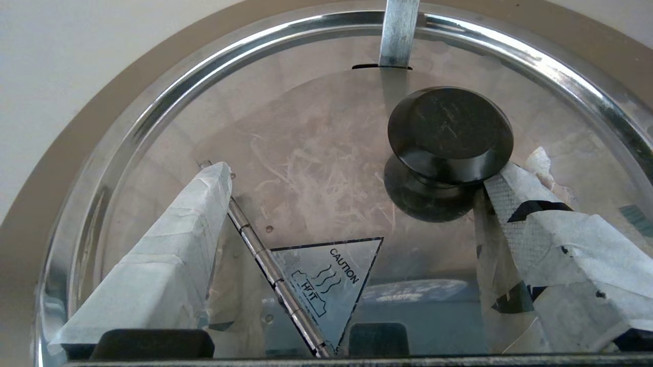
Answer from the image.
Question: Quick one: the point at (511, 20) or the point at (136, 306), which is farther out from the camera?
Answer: point at (511, 20)

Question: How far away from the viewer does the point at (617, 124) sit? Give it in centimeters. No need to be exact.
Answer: 13

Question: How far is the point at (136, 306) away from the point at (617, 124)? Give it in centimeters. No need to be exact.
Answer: 18

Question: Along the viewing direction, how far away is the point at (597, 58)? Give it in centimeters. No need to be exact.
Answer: 16

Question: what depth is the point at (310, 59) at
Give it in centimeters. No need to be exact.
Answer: 16

